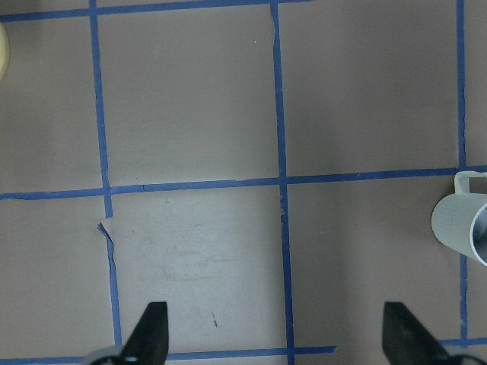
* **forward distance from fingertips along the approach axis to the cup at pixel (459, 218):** 10 inches.
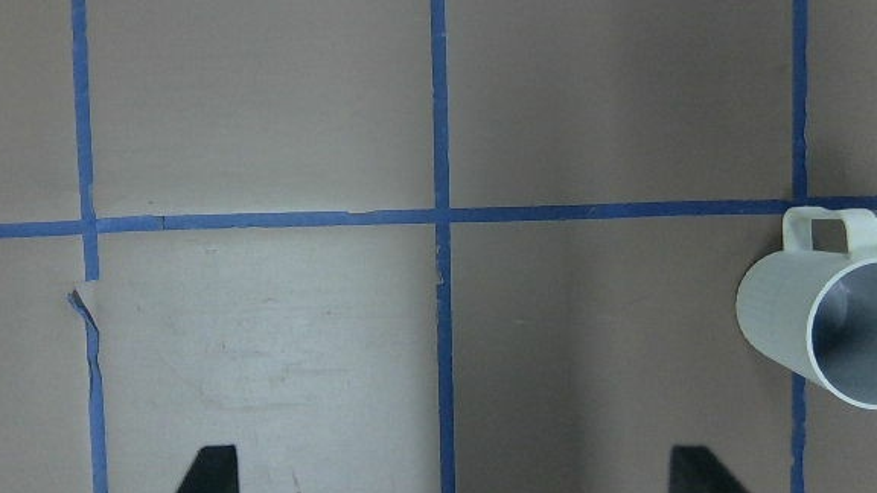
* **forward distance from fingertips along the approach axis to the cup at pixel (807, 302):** 9 inches.
